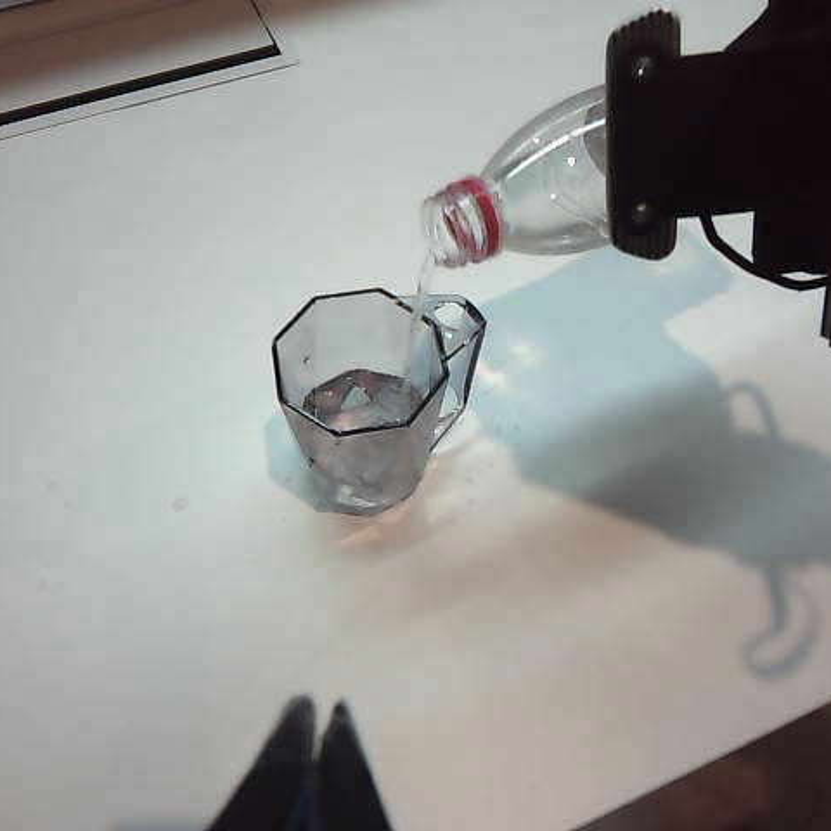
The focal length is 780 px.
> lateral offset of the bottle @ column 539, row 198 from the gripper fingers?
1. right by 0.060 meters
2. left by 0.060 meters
1. right by 0.060 meters
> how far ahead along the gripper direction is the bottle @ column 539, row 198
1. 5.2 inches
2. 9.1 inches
2. 9.1 inches
